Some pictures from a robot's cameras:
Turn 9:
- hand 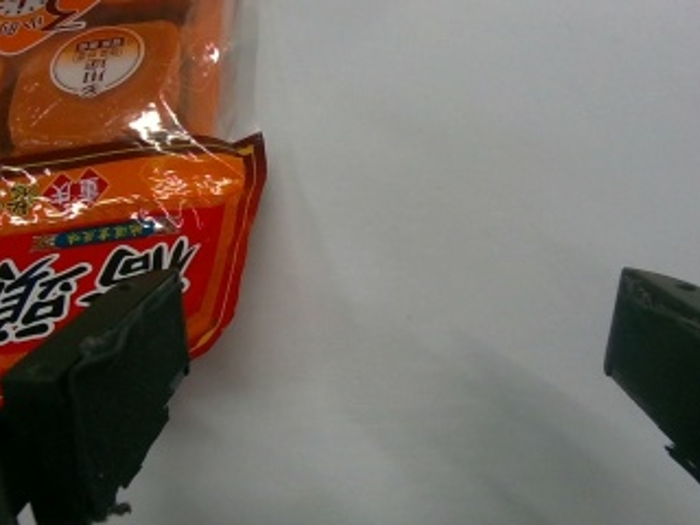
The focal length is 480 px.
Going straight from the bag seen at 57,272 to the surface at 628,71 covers 21.8 cm.
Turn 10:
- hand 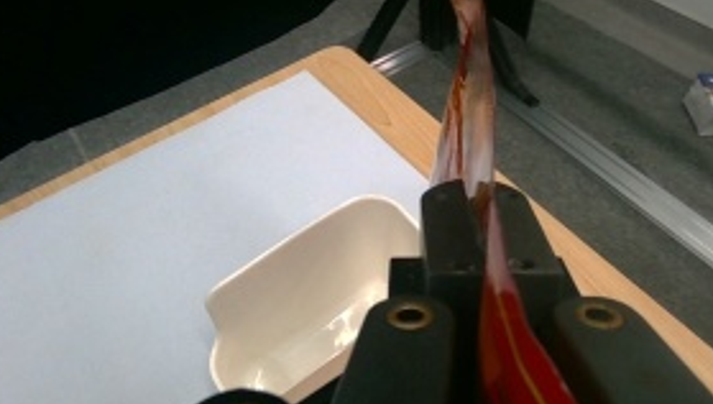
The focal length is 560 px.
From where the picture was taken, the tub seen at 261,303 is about 34.5 cm away.
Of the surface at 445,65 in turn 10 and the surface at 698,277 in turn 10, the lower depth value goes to the surface at 698,277 in turn 10.
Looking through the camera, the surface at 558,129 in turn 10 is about 133.4 cm away.
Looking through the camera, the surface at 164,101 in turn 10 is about 151.9 cm away.
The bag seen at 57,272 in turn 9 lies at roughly 14.2 cm from the camera.
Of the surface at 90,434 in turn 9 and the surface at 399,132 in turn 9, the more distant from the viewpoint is the surface at 399,132 in turn 9.
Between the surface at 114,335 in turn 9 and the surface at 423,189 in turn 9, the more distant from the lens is the surface at 423,189 in turn 9.
